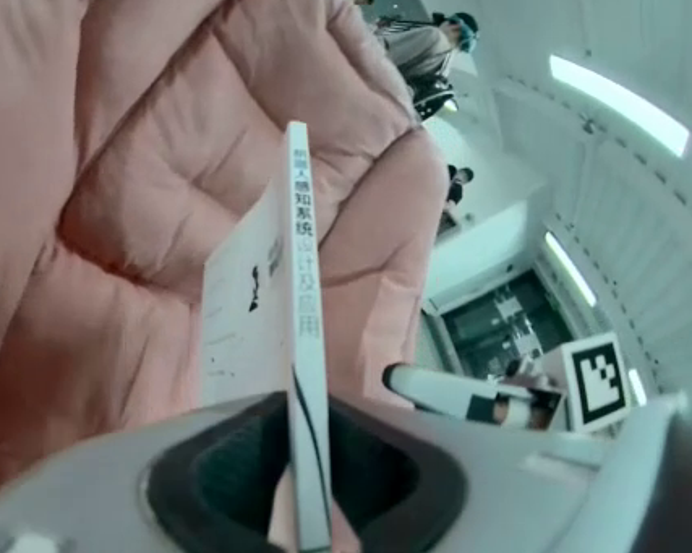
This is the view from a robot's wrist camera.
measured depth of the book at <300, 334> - 10.2 cm
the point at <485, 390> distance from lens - 14.9 cm
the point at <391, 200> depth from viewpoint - 42.9 cm
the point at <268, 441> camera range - 8.6 cm
